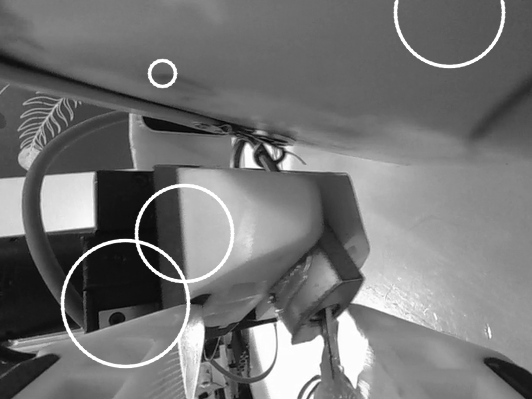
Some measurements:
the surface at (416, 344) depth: 7.2 cm
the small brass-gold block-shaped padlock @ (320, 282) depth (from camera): 7.8 cm
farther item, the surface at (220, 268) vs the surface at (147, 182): The surface at (147, 182)
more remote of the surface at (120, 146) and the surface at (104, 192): The surface at (120, 146)
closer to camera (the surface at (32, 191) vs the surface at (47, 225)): The surface at (32, 191)
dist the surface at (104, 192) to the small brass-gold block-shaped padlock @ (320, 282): 9.2 cm
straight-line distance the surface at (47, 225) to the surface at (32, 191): 69.6 cm
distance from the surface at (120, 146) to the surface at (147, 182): 64.1 cm
